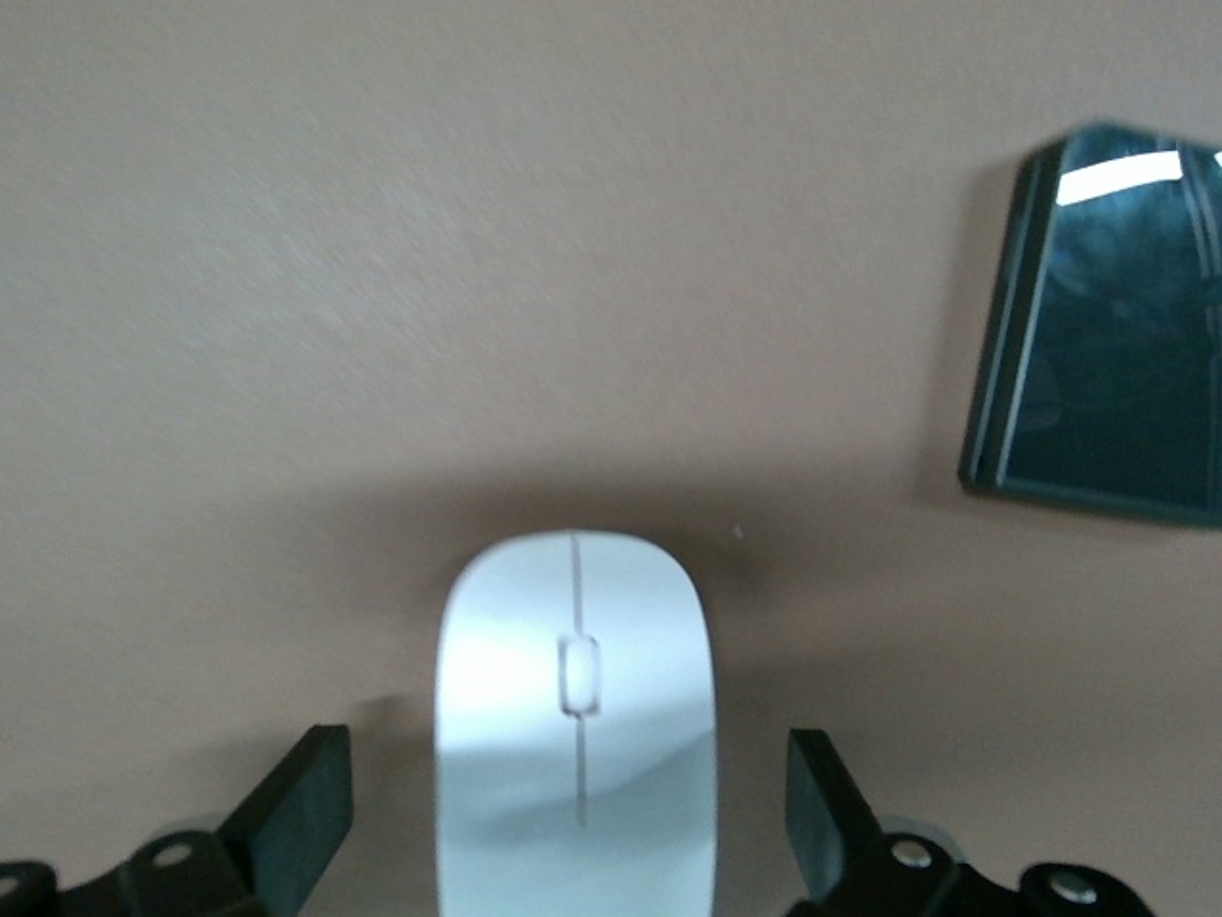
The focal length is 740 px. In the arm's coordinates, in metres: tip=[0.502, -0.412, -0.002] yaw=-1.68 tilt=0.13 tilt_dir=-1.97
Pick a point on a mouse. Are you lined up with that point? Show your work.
Mouse: pixel (575, 705)
Where the gripper would land: (570, 746)
Offset right in the picture ≈ 0.000 m
Offset up in the picture ≈ 0.014 m
Picture right, in the arm's axes = (cos(yaw), sin(yaw)) = (cos(-1.68), sin(-1.68)) = (-0.109, -0.994)
Picture up, in the arm's axes = (-sin(yaw), cos(yaw)) = (0.994, -0.109)
Move = offset right × picture right + offset up × picture up = 0.000 × (-0.109, -0.994) + 0.014 × (0.994, -0.109) = (0.014, -0.002) m
Goal = tip + move = (0.502, -0.412) + (0.014, -0.002) = (0.516, -0.414) m
Distance to move = √(0.014² + (-0.002)²) = 0.014 m
Lined up (within 0.02 m)? 0.014 < 0.02, so yes
